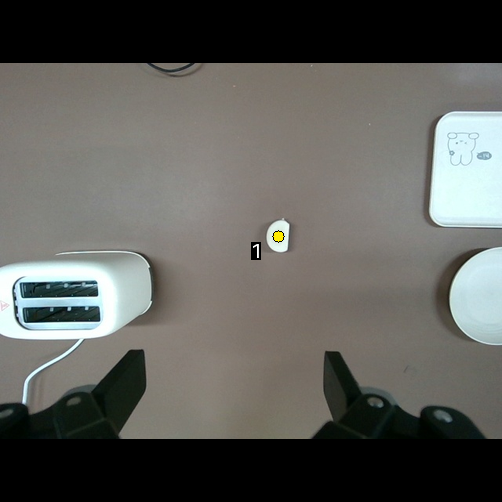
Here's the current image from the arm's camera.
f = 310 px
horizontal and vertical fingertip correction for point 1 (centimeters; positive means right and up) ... +5.9, +5.9
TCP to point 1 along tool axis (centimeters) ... 43.9
